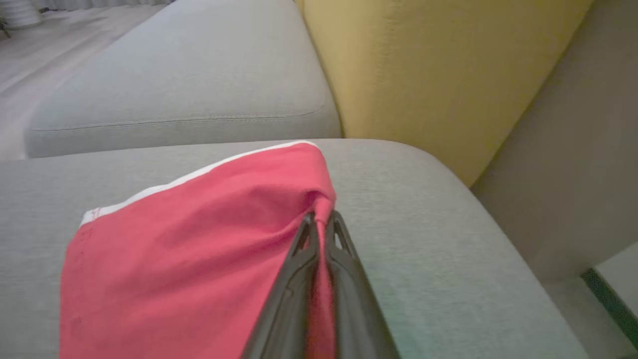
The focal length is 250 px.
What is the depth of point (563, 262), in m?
0.49
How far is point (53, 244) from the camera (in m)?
0.18
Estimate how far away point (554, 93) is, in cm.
38.2
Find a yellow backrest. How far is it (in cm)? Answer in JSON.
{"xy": [439, 64], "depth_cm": 33.4}
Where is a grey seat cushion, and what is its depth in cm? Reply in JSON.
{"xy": [209, 78], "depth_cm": 44.2}
